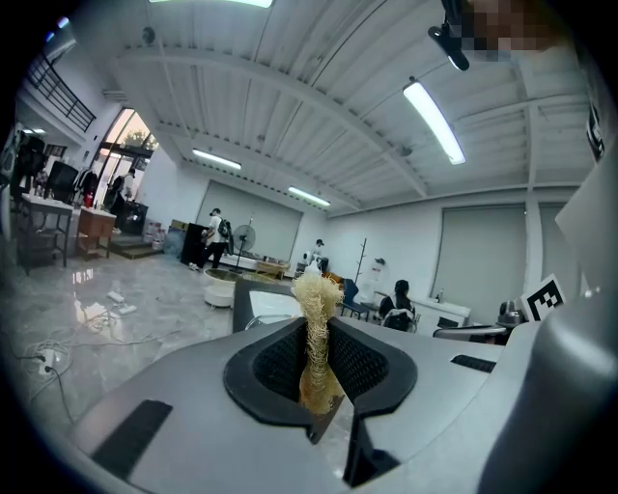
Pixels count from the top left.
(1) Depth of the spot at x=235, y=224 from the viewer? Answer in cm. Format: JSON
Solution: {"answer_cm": 430}
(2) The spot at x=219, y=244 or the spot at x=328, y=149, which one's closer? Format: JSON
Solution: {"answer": "spot at x=328, y=149"}
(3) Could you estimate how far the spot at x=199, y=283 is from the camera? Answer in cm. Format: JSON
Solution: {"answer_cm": 233}
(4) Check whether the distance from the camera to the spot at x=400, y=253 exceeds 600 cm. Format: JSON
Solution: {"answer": false}
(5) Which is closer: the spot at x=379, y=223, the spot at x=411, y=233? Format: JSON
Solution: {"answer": "spot at x=411, y=233"}
